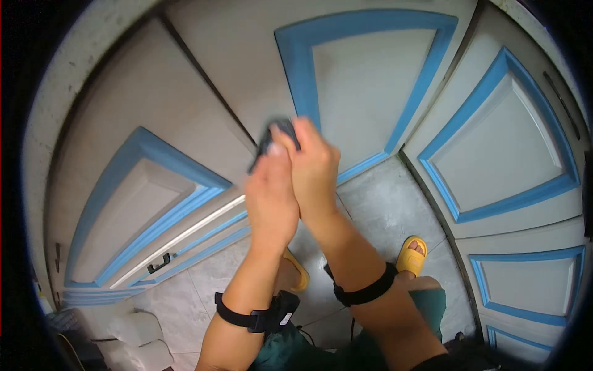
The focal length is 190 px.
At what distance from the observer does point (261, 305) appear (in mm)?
197

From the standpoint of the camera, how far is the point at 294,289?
625mm

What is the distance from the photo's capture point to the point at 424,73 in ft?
0.765

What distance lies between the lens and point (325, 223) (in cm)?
20.9

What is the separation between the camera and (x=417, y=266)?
57.2cm

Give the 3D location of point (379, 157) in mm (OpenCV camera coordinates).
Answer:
(222, -112, 549)

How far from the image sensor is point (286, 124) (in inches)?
7.37

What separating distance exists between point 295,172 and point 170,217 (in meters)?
0.217

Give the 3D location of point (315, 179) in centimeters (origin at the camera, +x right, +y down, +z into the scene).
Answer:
(0.8, -1.5, 19.6)

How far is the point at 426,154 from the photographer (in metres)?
0.503

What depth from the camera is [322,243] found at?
214 millimetres

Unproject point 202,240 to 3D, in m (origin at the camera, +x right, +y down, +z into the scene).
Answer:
(-0.260, 0.113, 0.406)

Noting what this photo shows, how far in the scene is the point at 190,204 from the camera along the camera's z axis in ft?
0.796

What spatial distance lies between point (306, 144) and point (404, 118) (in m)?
0.312
